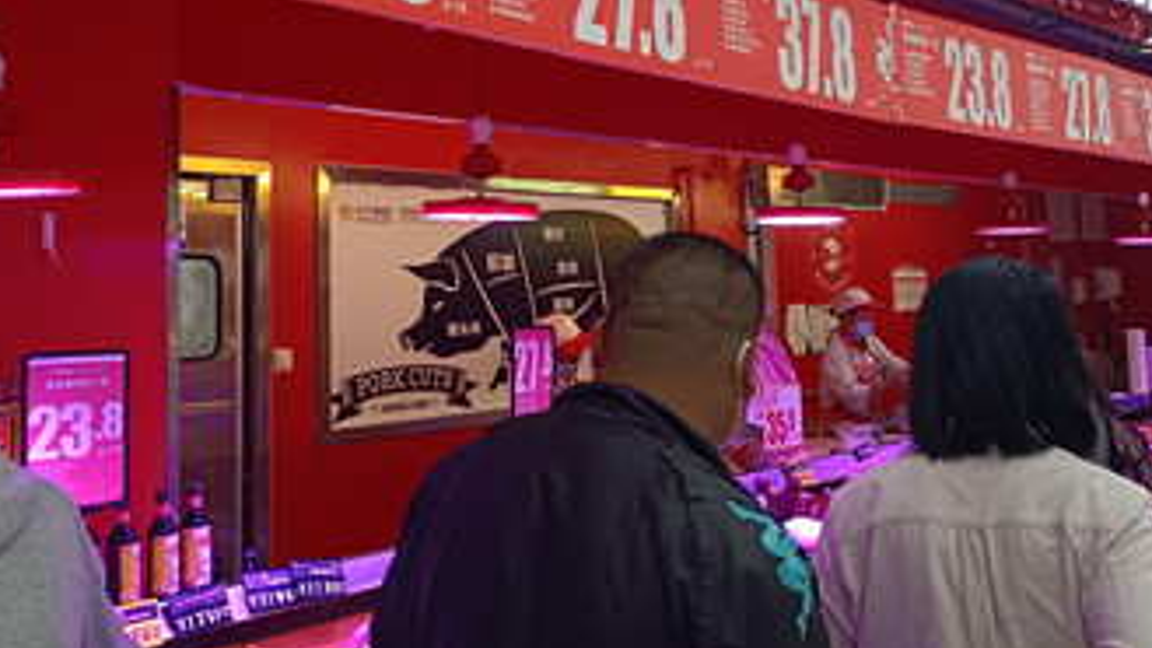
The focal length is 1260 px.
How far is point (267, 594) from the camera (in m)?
2.679
